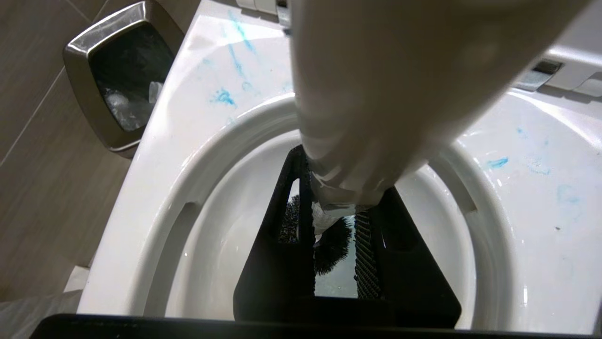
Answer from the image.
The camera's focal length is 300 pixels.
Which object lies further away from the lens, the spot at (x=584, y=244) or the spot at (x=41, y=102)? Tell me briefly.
The spot at (x=41, y=102) sits farther back.
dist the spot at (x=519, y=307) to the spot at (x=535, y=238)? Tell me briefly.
Estimated: 5.0 cm.
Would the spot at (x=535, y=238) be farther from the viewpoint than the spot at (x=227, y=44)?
no
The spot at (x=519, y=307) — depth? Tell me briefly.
I'd say 21.2 cm.
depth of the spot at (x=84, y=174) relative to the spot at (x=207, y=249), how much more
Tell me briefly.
25.6 cm.
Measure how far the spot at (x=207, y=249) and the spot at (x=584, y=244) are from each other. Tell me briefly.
Best guess: 32.2 cm.
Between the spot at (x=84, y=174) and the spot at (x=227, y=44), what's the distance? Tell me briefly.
Approximately 48.0 cm.
